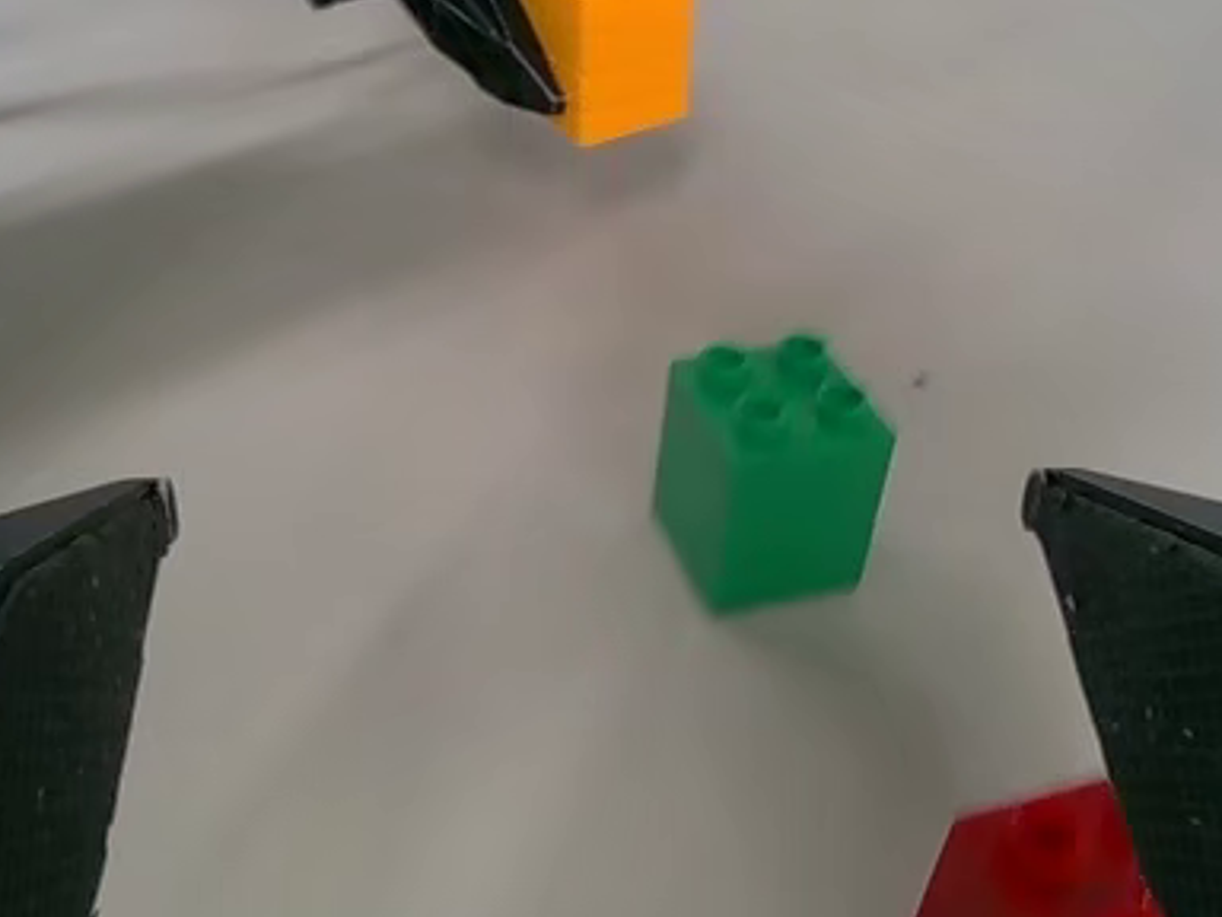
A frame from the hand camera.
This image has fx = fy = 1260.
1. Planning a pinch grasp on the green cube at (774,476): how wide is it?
4 cm.
